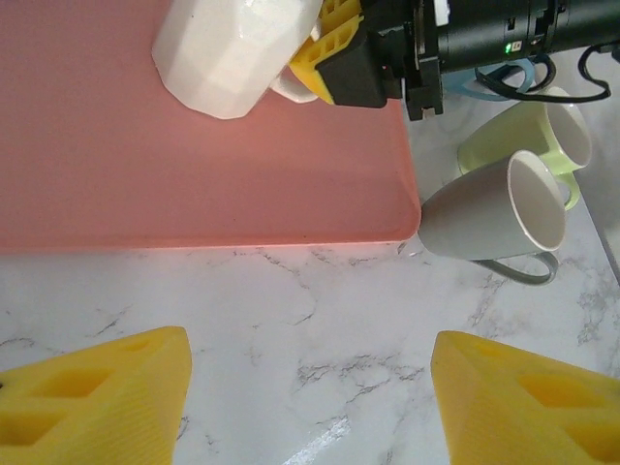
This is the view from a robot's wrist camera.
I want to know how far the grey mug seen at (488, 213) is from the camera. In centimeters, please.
28.6 cm
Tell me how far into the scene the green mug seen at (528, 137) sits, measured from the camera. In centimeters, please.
34.9 cm
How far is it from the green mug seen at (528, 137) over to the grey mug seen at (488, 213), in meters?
0.118 m
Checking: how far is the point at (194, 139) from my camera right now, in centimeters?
25.8 cm
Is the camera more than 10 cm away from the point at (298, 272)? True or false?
true
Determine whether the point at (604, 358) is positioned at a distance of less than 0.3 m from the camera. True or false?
false
